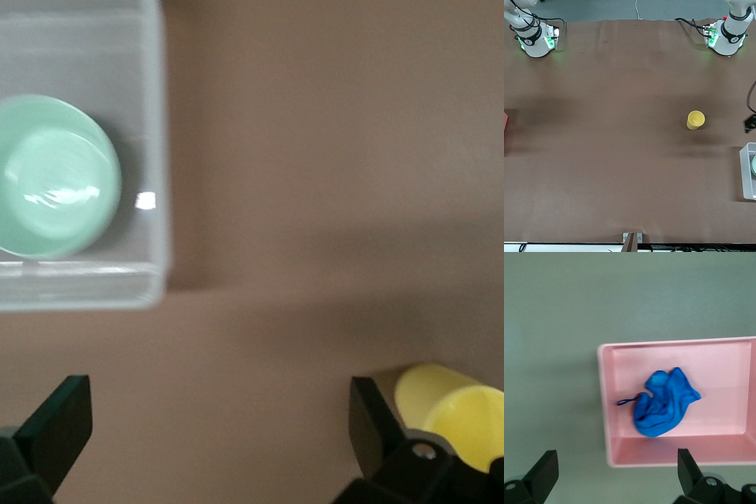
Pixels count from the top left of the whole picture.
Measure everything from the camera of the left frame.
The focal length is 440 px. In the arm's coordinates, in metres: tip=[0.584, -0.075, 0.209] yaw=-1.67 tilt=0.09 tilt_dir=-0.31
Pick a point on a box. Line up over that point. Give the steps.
Box: pixel (153, 186)
Going straight down, the gripper lands at: (231, 309)
Offset right in the picture ≈ -0.063 m
Offset up in the picture ≈ 0.107 m
Picture right, in the arm's axes = (cos(yaw), sin(yaw)) = (cos(-1.67), sin(-1.67)) = (-0.099, -0.995)
Picture up, in the arm's axes = (-sin(yaw), cos(yaw)) = (0.995, -0.099)
Move = offset right × picture right + offset up × picture up = -0.063 × (-0.099, -0.995) + 0.107 × (0.995, -0.099) = (0.113, 0.052) m
Target = tip + move = (0.584, -0.075) + (0.113, 0.052) = (0.697, -0.023) m
Length of the move = √(0.113² + 0.052²) = 0.124 m
Lined up before moving (within 0.02 m)? 0.124 ≥ 0.02, so no
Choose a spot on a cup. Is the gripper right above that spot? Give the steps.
Cup: pixel (464, 419)
Going straight down, the gripper lands at: (231, 309)
Offset right in the picture ≈ 0.187 m
Offset up in the picture ≈ -0.089 m
Picture right, in the arm's axes = (cos(yaw), sin(yaw)) = (cos(-1.67), sin(-1.67)) = (-0.099, -0.995)
Picture up, in the arm's axes = (-sin(yaw), cos(yaw)) = (0.995, -0.099)
Move = offset right × picture right + offset up × picture up = 0.187 × (-0.099, -0.995) + (-0.089) × (0.995, -0.099) = (-0.107, -0.177) m
Target = tip + move = (0.584, -0.075) + (-0.107, -0.177) = (0.477, -0.252) m
Length of the move = √((-0.107)² + (-0.177)²) = 0.207 m
Lined up (within 0.02 m)? 0.207 ≥ 0.02, so no
